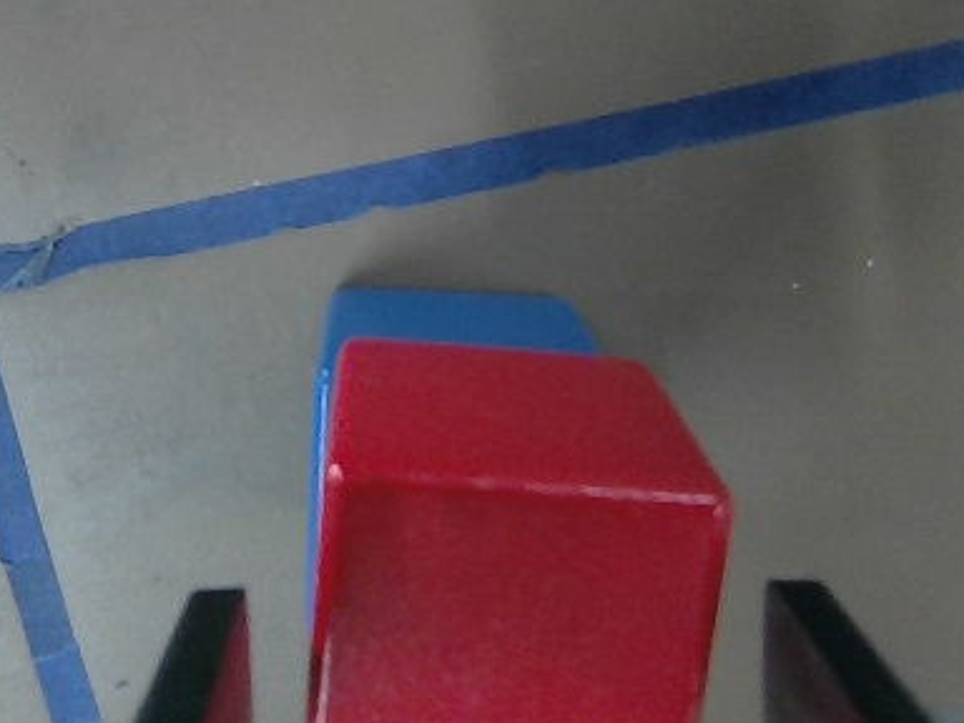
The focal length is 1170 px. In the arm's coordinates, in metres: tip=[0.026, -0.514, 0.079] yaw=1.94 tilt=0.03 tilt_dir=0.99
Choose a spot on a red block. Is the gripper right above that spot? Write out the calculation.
Red block: pixel (520, 566)
Spot straight below the gripper: (502, 636)
Offset right in the picture ≈ 0.001 m
Offset up in the picture ≈ 0.018 m
Picture right, in the arm's axes = (cos(yaw), sin(yaw)) = (cos(1.94), sin(1.94)) = (-0.361, 0.933)
Picture up, in the arm's axes = (-sin(yaw), cos(yaw)) = (-0.933, -0.361)
Move = offset right × picture right + offset up × picture up = 0.001 × (-0.361, 0.933) + 0.018 × (-0.933, -0.361) = (-0.017, -0.006) m
New position = tip + move = (0.026, -0.514) + (-0.017, -0.006) = (0.009, -0.520) m
Distance to move = √((-0.017)² + (-0.006)²) = 0.018 m
Lined up (within 0.02 m)? 0.018 < 0.02, so yes
